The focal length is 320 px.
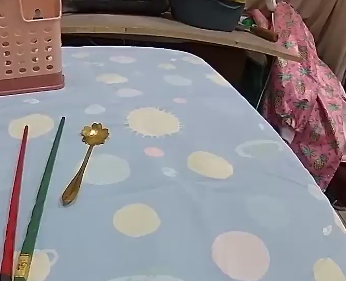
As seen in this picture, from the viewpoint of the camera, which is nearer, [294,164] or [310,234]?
[310,234]

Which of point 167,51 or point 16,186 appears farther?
point 167,51

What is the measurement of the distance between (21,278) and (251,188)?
215 mm

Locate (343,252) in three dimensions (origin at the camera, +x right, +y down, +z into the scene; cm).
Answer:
(16.0, 8.4, 24.6)

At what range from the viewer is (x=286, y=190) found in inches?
11.96

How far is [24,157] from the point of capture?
0.279 m

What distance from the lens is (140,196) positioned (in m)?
0.256

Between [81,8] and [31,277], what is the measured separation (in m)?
0.862

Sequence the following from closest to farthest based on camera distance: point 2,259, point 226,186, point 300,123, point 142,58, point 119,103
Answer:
point 2,259 → point 226,186 → point 119,103 → point 142,58 → point 300,123

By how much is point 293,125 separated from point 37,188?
861 millimetres

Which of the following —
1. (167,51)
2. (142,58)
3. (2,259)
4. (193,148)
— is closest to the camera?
(2,259)

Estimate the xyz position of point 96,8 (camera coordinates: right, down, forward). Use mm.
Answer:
(-196, -400, 874)

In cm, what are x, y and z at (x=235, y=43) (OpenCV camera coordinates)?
(17.5, -26.0, 80.8)

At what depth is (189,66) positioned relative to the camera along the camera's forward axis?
59.8 cm

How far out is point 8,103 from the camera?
376 millimetres

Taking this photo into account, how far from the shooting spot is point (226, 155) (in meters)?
0.336

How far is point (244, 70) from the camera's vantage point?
39.24 inches

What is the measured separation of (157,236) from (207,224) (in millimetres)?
43

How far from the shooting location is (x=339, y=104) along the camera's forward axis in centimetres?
98.1

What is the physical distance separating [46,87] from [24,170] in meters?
0.196

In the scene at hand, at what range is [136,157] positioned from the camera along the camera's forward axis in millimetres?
304

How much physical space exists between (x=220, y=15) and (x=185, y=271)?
802 millimetres

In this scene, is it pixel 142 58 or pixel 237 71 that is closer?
pixel 142 58
